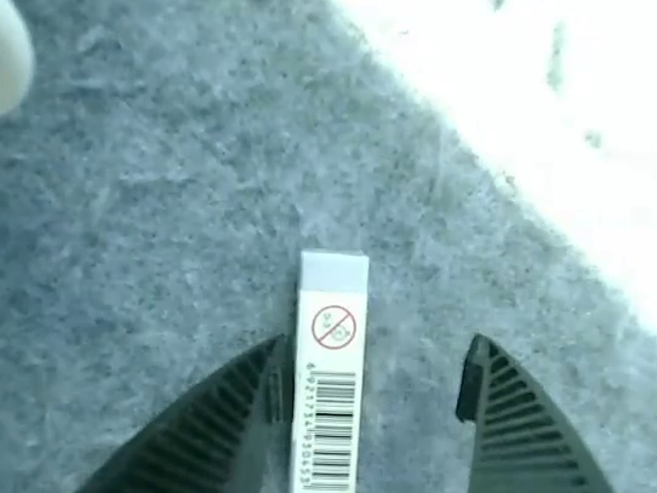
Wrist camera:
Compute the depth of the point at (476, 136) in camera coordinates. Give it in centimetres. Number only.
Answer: 14
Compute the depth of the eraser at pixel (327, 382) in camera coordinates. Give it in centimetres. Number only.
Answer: 13
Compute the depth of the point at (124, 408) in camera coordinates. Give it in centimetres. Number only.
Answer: 14
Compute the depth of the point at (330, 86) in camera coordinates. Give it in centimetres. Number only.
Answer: 14
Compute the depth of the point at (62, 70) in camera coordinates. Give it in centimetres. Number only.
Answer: 13
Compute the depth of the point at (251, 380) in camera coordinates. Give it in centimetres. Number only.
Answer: 11
